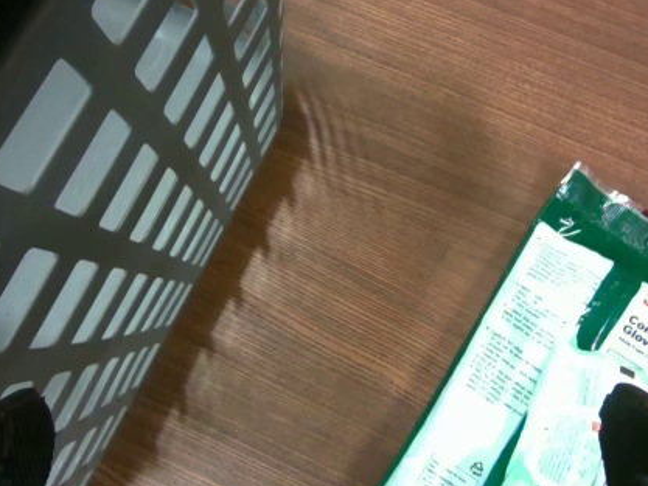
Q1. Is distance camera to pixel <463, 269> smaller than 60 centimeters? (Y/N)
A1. Y

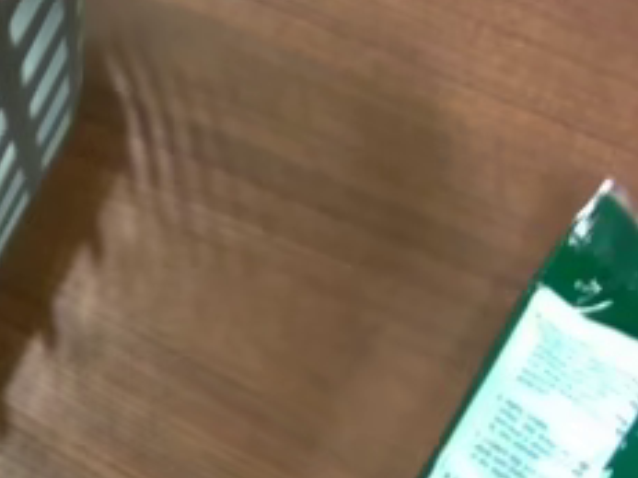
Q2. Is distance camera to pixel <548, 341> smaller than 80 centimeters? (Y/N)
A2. Y

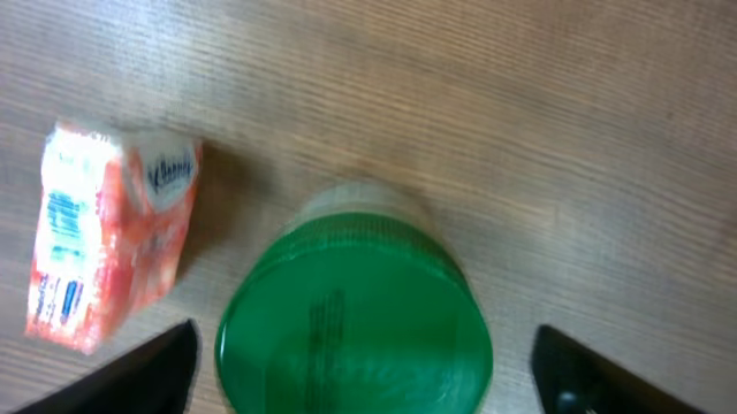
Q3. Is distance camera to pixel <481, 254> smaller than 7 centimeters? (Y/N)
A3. N

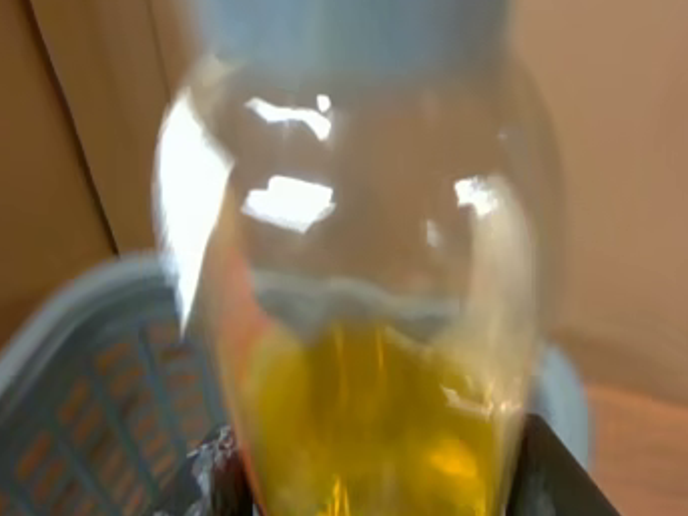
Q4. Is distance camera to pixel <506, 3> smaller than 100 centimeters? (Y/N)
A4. Y

